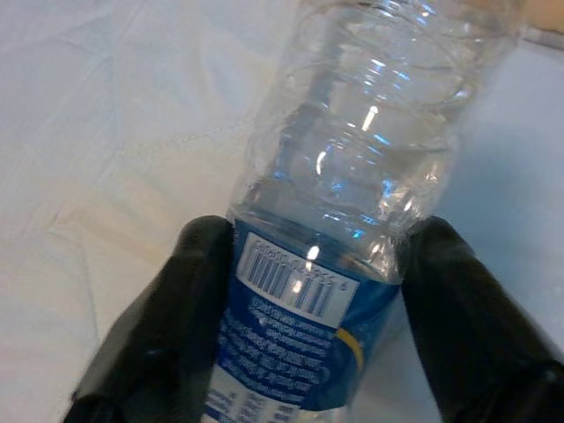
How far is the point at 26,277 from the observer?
0.14 metres

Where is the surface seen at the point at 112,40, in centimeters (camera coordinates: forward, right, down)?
(15.6, -7.4, -7.4)

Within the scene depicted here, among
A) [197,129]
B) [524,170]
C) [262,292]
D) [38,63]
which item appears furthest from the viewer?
[38,63]

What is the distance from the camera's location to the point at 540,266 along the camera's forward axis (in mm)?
97

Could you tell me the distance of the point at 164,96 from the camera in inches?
5.56

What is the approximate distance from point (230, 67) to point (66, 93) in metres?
0.08

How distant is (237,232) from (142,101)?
0.09m

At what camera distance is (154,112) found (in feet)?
0.46

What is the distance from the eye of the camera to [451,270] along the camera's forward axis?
0.238ft

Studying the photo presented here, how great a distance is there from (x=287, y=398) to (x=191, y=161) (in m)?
0.09

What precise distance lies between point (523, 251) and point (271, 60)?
99 millimetres

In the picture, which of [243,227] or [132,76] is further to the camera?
[132,76]

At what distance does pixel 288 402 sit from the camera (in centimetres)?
7.8

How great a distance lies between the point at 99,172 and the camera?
144mm

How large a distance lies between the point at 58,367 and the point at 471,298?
13.7 centimetres

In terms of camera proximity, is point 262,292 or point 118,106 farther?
point 118,106

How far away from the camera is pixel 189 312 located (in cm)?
6.4

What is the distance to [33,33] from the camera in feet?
0.56

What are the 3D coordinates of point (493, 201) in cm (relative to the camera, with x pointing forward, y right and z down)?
(9.8, 5.7, -0.3)

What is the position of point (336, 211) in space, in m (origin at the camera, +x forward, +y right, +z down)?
(0.083, 0.012, 0.000)

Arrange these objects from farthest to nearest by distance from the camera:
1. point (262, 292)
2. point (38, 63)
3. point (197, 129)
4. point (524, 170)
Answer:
point (38, 63)
point (197, 129)
point (524, 170)
point (262, 292)

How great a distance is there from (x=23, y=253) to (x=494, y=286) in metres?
0.17

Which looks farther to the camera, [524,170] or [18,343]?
[18,343]
